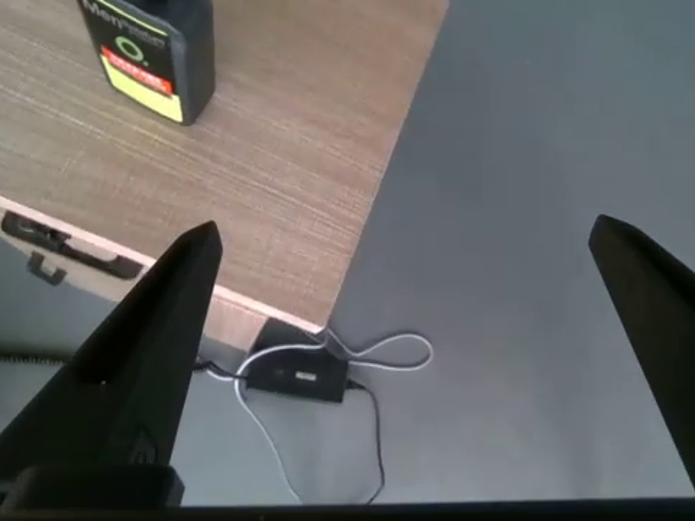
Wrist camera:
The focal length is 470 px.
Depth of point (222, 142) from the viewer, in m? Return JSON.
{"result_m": 0.337}
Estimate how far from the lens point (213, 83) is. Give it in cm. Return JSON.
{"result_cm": 32.9}
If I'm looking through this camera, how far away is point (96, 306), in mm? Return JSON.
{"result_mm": 927}
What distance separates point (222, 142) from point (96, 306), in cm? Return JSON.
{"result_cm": 72.7}
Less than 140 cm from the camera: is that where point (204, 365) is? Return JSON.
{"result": true}
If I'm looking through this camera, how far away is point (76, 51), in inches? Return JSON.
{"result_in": 12.6}
